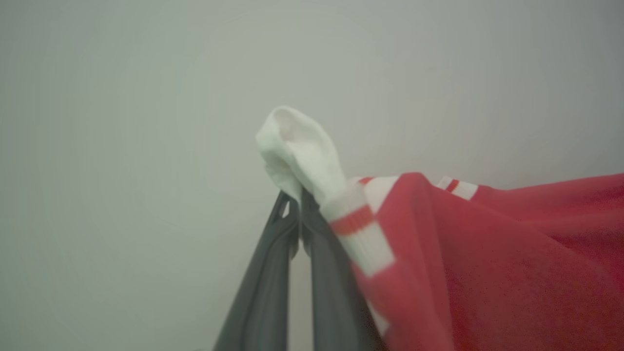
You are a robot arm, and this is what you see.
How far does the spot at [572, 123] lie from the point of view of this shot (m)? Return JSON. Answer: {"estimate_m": 0.26}
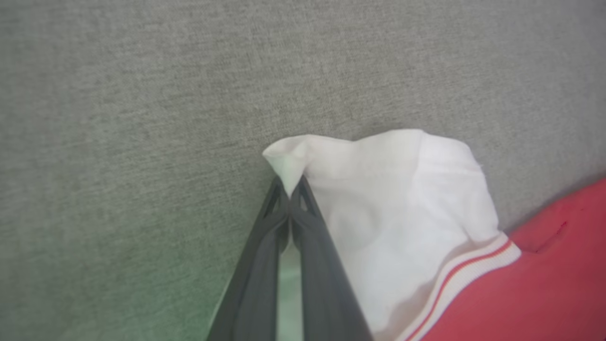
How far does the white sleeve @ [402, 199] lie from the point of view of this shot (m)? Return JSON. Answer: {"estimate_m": 0.11}
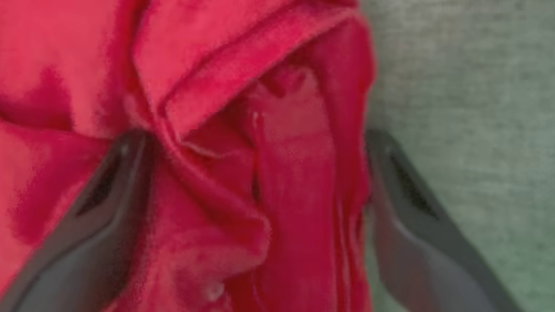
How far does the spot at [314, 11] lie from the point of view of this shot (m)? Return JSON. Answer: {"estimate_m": 0.08}
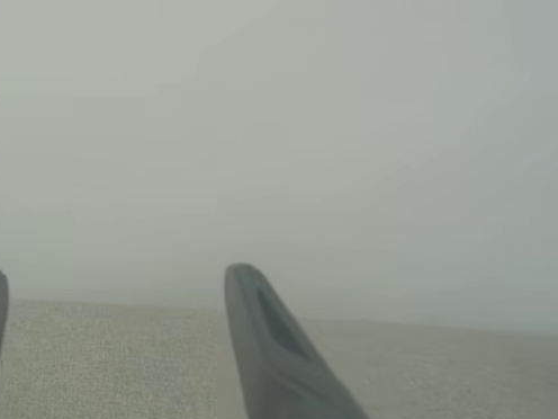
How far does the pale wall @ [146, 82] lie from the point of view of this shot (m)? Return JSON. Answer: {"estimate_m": 0.53}
